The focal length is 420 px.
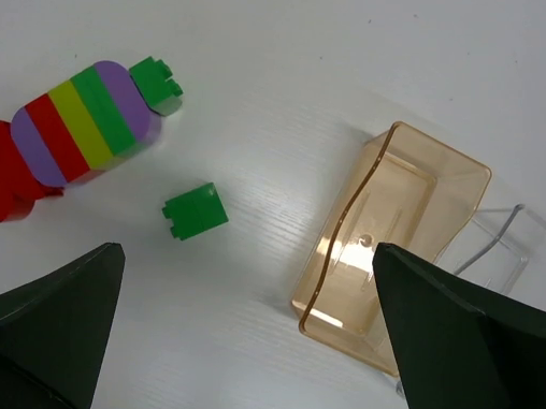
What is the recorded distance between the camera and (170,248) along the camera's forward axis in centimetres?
33.7

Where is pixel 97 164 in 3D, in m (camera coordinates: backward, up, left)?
(-0.292, 0.028, 0.124)

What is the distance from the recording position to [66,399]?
0.334 ft

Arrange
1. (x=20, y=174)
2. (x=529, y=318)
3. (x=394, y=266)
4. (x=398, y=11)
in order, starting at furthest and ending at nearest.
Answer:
(x=398, y=11), (x=20, y=174), (x=394, y=266), (x=529, y=318)

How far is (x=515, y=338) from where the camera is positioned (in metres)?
0.072

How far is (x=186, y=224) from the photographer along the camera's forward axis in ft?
1.006

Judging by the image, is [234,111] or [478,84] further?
[478,84]

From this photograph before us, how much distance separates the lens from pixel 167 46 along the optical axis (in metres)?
0.336

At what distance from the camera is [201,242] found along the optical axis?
0.340m

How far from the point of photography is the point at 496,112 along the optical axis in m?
0.372

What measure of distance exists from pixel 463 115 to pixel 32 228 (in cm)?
36.9

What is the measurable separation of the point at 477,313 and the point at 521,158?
346mm

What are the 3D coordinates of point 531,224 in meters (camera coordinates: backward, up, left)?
(-0.376, -0.018, -0.225)

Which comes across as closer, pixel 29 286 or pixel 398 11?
pixel 29 286

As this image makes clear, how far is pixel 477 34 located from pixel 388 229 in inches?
7.43

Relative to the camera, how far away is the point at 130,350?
0.332m

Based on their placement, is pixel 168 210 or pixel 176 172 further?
pixel 176 172

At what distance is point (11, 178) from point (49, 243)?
60 millimetres

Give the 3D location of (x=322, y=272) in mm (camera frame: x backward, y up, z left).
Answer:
(-318, -50, -37)

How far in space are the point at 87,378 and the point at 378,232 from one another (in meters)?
0.280

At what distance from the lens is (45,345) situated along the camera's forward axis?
9.1 centimetres

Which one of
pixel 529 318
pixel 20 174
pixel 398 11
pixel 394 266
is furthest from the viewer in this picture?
pixel 398 11

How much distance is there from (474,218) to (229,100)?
231 millimetres
